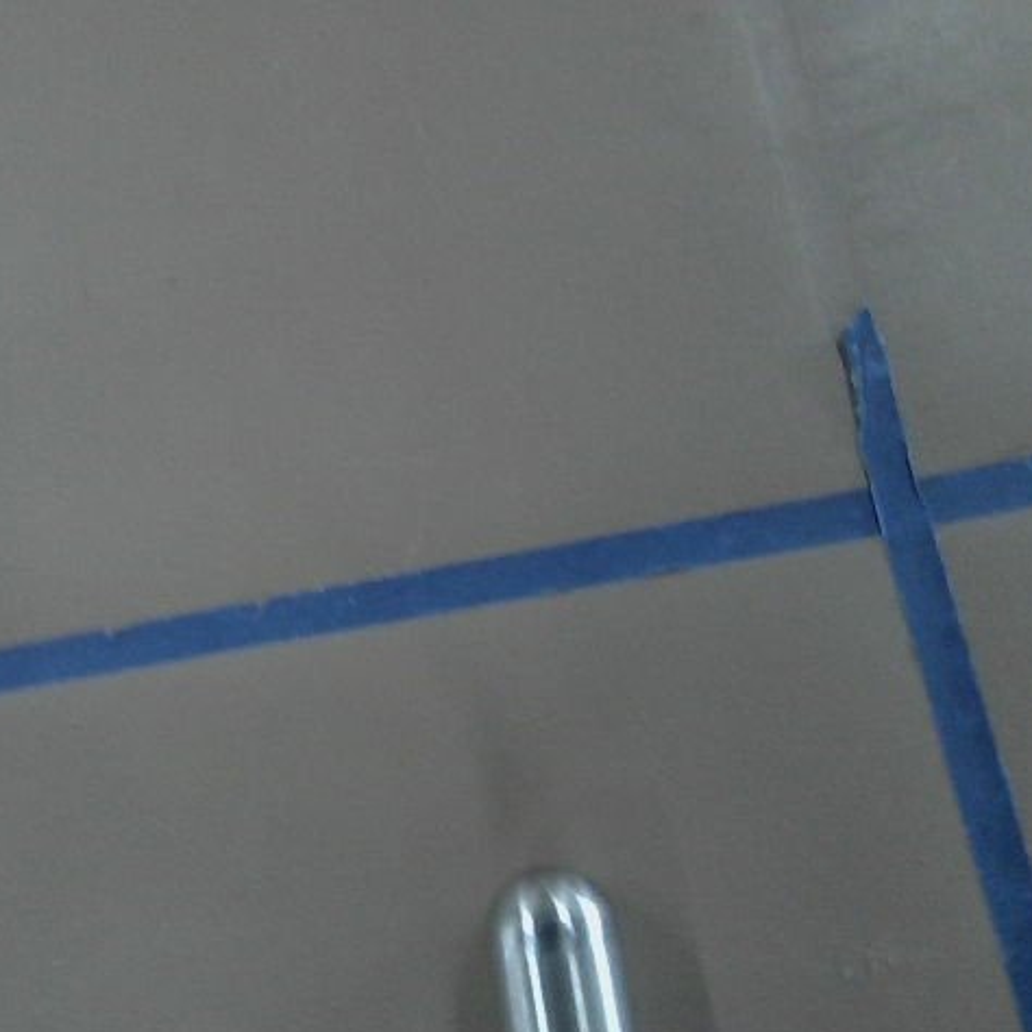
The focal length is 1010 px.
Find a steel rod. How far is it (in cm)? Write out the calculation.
Location: (558, 969)
Edges: (498, 970), (619, 955)
Size in pixels = sqrt((619 - 498)^2 + (970 - 955)^2) = 122 px
True size ≈ 2.3 cm
Distance from the camera = focal length * true size / size in pixels = 1010 * 2.3 / 122 = 19.0 cm
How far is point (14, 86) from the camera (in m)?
0.255
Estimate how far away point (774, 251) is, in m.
0.217
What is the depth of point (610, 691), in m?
0.204
